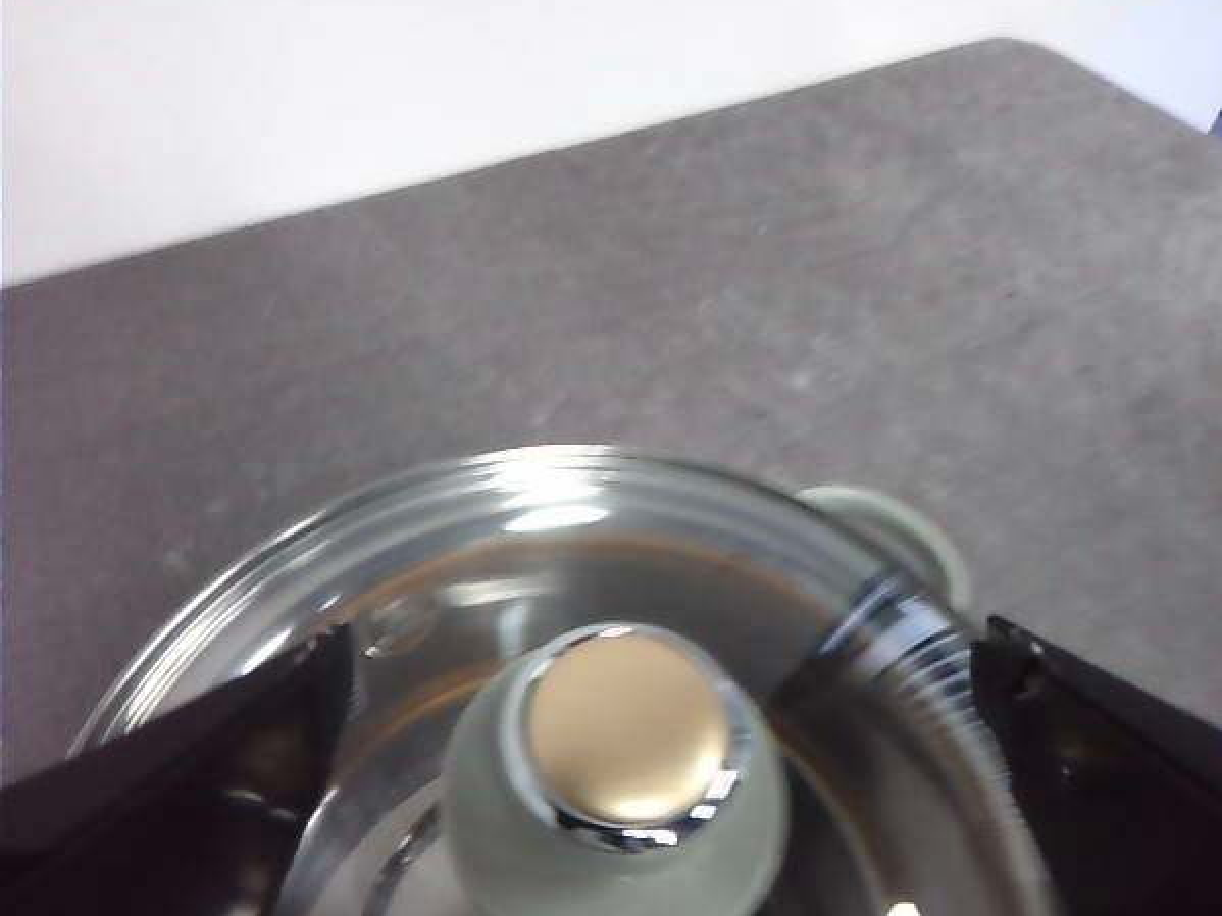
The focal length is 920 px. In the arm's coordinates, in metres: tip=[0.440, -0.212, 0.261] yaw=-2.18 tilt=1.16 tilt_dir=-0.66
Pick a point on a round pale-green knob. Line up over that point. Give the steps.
Round pale-green knob: pixel (617, 792)
Spot straight below the gripper: (640, 816)
Gap right in the picture ≈ -0.004 m
Gap up in the picture ≈ 0.004 m
Picture right, in the arm's axes = (cos(yaw), sin(yaw)) = (cos(-2.18), sin(-2.18)) = (-0.572, -0.820)
Picture up, in the arm's axes = (-sin(yaw), cos(yaw)) = (0.820, -0.572)
Move = gap right × picture right + gap up × picture up = -0.004 × (-0.572, -0.820) + 0.004 × (0.820, -0.572) = (0.006, 0.001) m
Target = tip + move = (0.440, -0.212) + (0.006, 0.001) = (0.446, -0.211) m
Length of the move = √(0.006² + 0.001²) = 0.006 m
Lined up before moving (within 0.02 m)? 0.006 < 0.02, so yes
